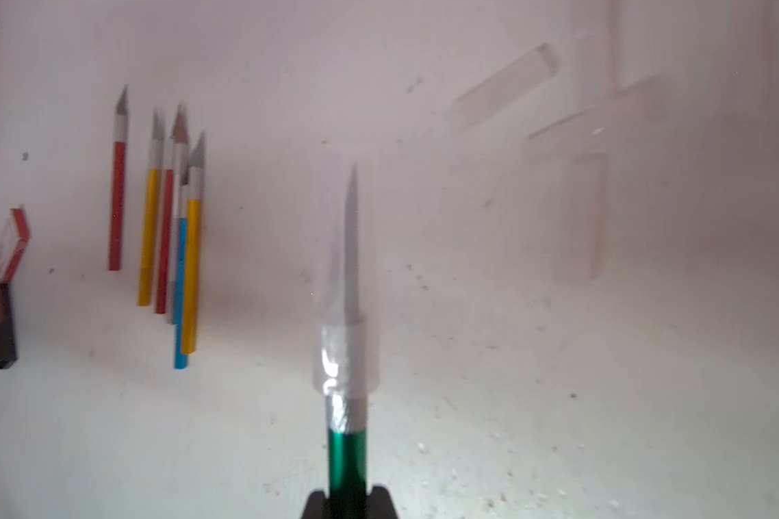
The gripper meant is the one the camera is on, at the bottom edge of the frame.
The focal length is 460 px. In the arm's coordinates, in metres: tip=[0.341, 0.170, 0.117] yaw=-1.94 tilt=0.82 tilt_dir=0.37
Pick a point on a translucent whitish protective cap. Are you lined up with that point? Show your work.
Translucent whitish protective cap: at (346, 211)
Going straight down, the gripper lands at: (517, 413)
Error right in the picture ~ -0.083 m
Error up in the picture ~ 0.085 m
Picture right, in the arm's axes = (cos(yaw), sin(yaw)) = (cos(-1.94), sin(-1.94)) = (-0.361, -0.933)
Picture up, in the arm's axes = (-sin(yaw), cos(yaw)) = (0.933, -0.361)
Move = error right * picture right + error up * picture up = -0.083 * (-0.361, -0.933) + 0.085 * (0.933, -0.361) = (0.109, 0.047) m
Goal = tip + move = (0.341, 0.170) + (0.109, 0.047) = (0.450, 0.217) m
Distance to move = sqrt(0.109**2 + 0.047**2) = 0.119 m
Lined up (within 0.02 m)? 0.119 >= 0.02, so no
